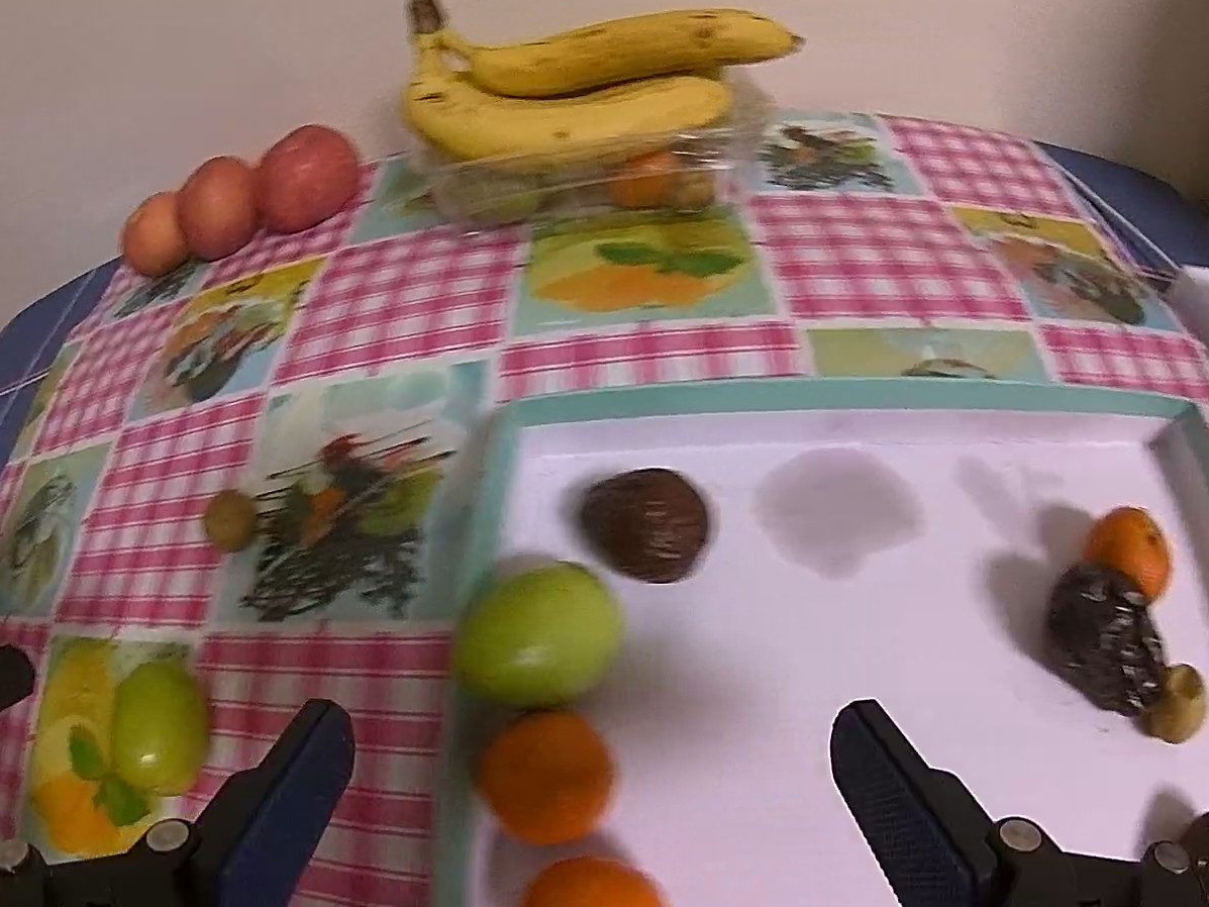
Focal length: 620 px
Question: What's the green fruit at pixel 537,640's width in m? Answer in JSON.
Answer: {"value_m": 0.045}

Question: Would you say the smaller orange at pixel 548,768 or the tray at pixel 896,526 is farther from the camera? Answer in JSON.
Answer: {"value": "tray"}

